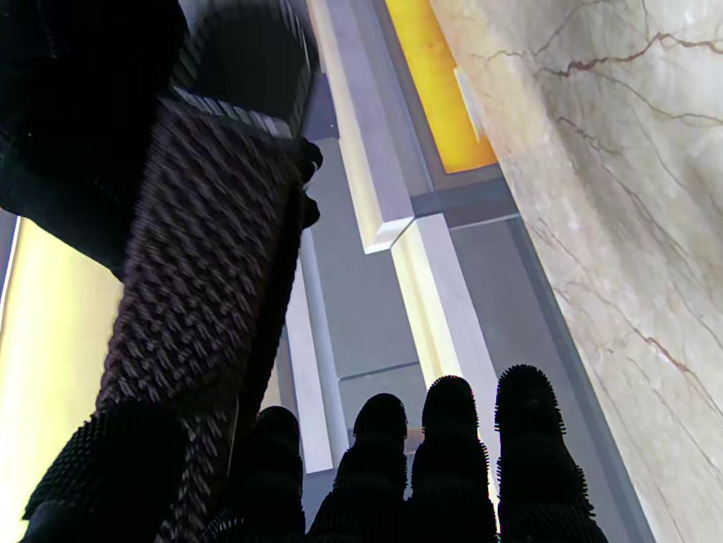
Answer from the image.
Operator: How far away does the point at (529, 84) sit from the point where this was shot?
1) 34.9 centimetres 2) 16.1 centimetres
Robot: 1) 34.9 centimetres
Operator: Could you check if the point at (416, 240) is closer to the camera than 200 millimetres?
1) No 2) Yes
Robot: 1) No
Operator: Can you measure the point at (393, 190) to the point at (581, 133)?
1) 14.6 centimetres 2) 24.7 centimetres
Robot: 2) 24.7 centimetres
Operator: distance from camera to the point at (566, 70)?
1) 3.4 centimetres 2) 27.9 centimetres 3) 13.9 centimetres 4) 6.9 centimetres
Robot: 2) 27.9 centimetres
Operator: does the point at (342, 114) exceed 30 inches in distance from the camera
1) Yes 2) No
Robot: 2) No
